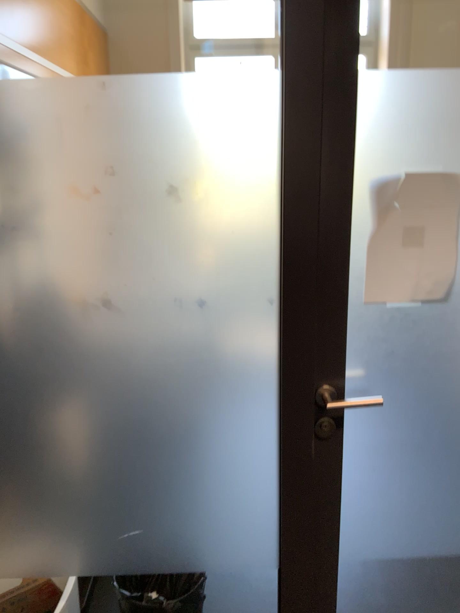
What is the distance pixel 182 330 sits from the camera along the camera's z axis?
47.3 inches

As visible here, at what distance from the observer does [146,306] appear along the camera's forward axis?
3.89ft

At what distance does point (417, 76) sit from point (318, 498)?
102 centimetres

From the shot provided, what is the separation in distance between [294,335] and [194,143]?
0.48 metres

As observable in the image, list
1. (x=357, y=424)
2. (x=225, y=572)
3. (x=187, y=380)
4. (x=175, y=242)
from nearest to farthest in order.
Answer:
1. (x=175, y=242)
2. (x=187, y=380)
3. (x=357, y=424)
4. (x=225, y=572)

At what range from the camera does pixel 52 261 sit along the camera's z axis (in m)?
1.15

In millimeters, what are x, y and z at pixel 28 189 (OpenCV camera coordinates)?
(-432, -239, 1109)

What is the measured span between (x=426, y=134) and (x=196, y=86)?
502mm

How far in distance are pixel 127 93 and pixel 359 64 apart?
487mm

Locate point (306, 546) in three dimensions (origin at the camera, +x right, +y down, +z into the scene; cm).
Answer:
(20, 65, 135)

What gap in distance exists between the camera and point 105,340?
1.21 metres

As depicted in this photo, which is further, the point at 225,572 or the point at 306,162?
the point at 225,572

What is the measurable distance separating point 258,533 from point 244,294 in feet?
2.12

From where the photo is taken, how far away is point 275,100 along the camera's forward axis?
3.53ft

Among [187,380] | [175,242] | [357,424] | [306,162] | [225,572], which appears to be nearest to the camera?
[306,162]

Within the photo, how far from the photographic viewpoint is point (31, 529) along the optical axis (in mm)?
1335

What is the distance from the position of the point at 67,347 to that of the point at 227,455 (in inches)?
18.9

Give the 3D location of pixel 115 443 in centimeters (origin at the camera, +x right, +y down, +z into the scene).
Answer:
(-28, 36, 128)

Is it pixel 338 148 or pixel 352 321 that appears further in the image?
pixel 352 321

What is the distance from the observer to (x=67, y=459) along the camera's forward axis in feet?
4.23

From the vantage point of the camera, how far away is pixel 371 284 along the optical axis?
120 cm

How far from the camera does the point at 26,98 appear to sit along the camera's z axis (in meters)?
1.06

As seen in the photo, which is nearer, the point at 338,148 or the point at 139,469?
the point at 338,148
